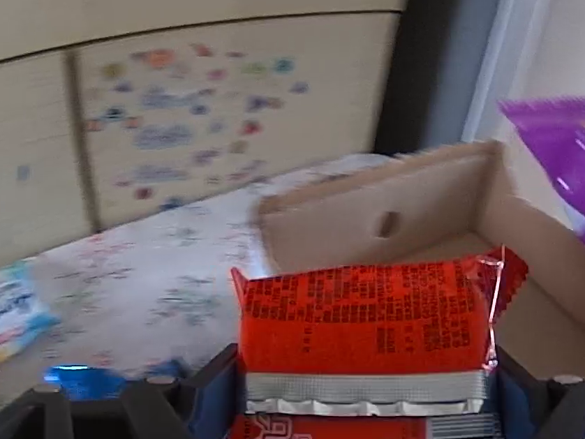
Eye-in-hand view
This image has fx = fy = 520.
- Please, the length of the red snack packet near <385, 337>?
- 65 mm
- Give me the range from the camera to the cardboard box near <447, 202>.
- 368 mm
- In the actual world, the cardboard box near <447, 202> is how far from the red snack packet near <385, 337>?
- 250 mm
